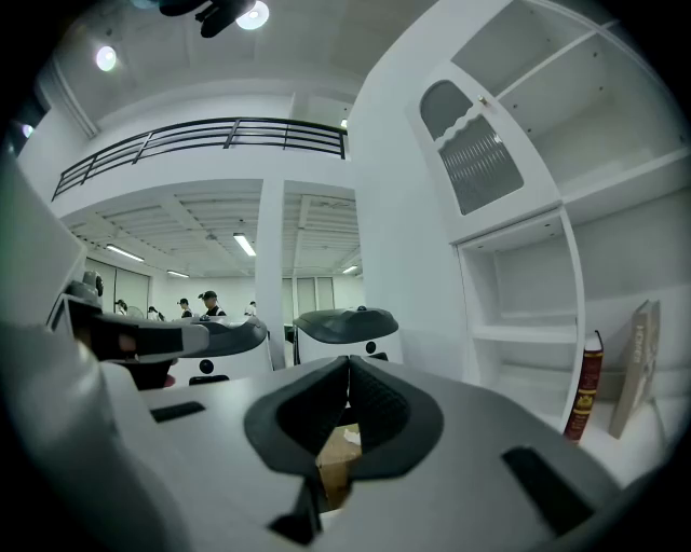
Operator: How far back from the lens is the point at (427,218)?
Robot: About 82.8cm.
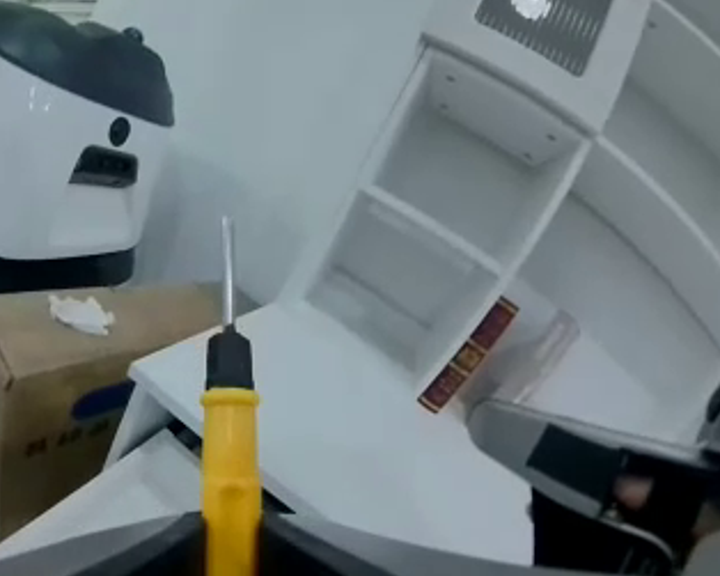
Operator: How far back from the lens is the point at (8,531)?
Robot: About 30.4cm.
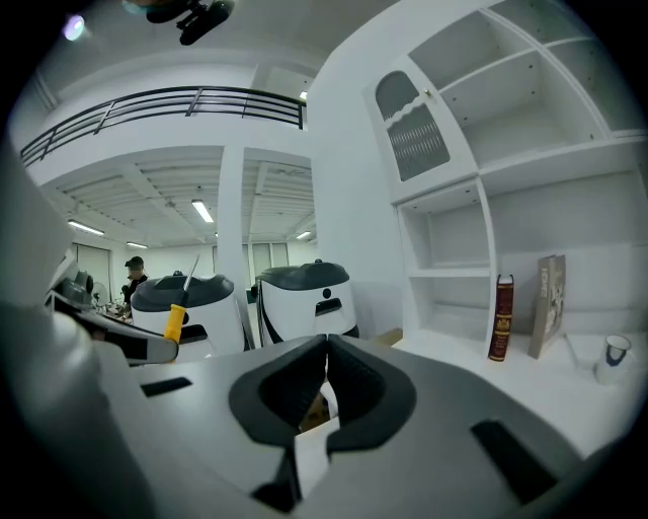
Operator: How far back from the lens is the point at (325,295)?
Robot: About 79.7cm.
